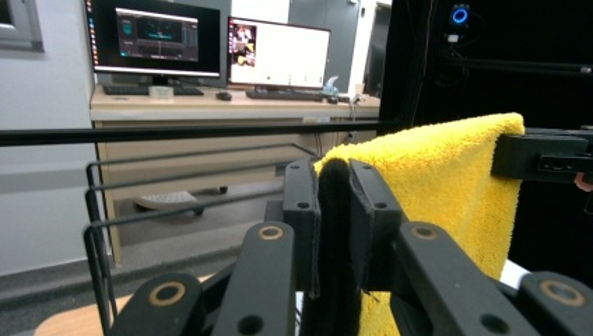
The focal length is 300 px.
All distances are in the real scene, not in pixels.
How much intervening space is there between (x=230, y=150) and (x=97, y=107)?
54.4cm

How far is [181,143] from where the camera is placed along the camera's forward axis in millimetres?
1327

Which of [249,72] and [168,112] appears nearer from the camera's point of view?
[168,112]

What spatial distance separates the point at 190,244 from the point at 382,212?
160.6 cm

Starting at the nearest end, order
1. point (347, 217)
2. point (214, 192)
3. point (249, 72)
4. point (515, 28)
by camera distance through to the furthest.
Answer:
point (347, 217) → point (515, 28) → point (249, 72) → point (214, 192)

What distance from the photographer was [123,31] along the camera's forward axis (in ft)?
4.54

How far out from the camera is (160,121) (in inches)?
48.28

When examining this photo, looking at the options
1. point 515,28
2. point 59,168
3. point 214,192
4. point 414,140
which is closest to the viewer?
point 414,140

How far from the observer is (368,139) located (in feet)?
5.87

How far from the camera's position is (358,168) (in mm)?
96

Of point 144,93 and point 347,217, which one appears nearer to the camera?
point 347,217

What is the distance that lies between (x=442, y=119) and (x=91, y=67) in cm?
166.2

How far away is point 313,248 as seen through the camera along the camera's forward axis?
0.08 meters

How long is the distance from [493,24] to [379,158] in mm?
1568

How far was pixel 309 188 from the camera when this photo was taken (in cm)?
8.9

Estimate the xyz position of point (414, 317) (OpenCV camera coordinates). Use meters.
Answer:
(0.026, 0.032, 0.065)

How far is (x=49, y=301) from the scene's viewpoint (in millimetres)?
1152

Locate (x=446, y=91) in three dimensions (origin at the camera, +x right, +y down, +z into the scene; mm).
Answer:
(749, -374, 1490)

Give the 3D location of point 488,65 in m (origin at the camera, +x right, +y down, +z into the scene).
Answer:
(0.829, -0.438, 1.287)

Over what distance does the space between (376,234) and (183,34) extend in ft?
5.57

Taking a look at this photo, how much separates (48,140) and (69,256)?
643 mm

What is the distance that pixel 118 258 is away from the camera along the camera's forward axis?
133.7cm
